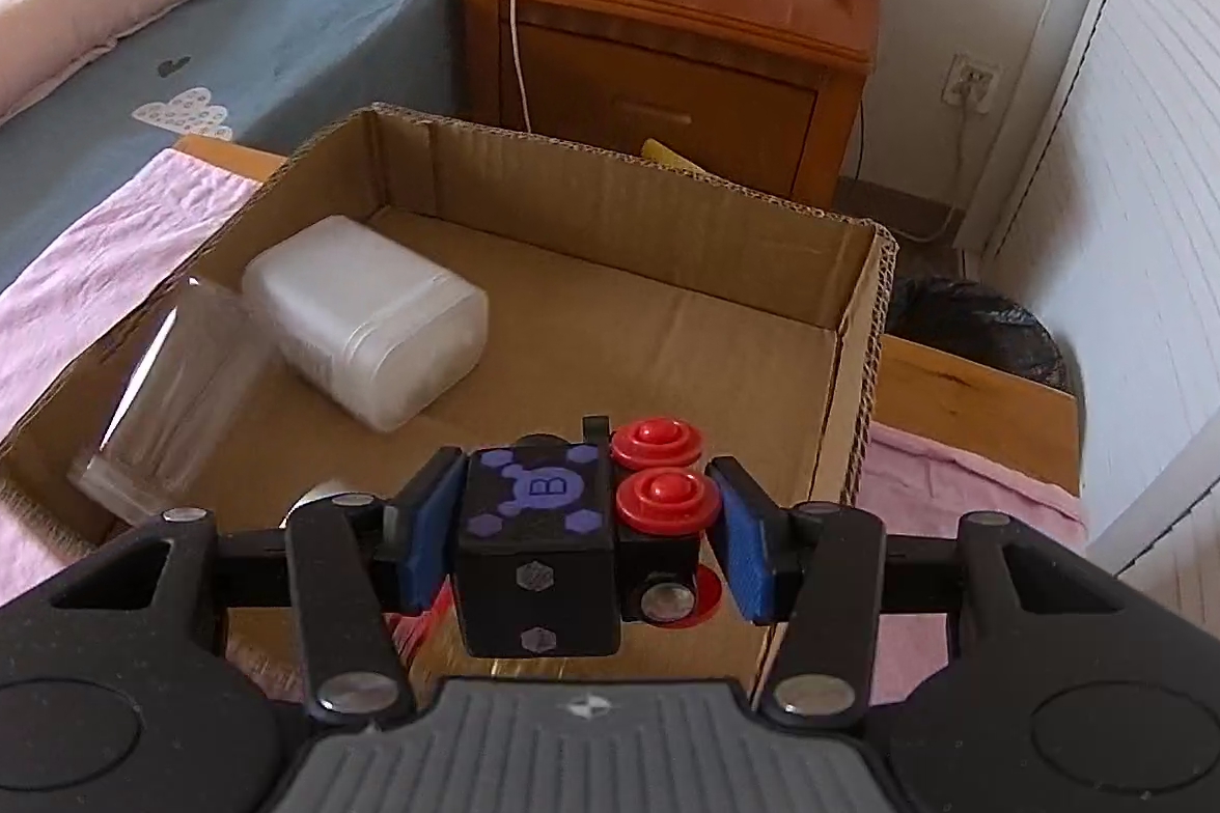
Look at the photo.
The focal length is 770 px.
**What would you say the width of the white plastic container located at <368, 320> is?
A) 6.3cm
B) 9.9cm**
A

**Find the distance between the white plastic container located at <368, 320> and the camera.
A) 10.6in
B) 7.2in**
A

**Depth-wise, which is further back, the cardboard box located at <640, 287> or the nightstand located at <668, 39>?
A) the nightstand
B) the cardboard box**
A

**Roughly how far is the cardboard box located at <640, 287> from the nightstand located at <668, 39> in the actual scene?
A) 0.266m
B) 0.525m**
B

